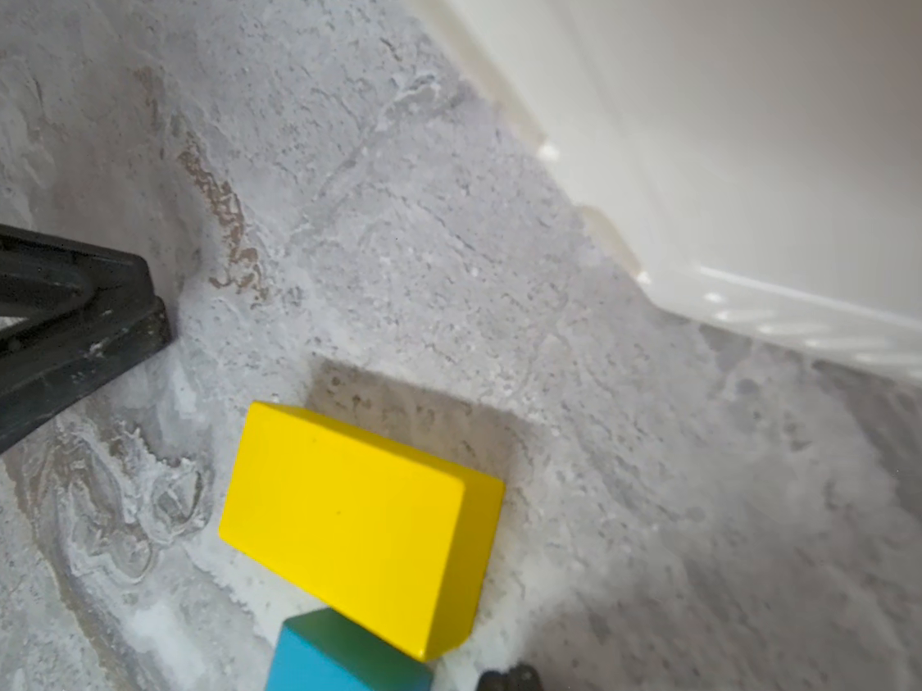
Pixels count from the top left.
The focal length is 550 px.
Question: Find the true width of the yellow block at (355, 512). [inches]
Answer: 1.2 inches

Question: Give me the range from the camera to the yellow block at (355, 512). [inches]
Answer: 4.0 inches

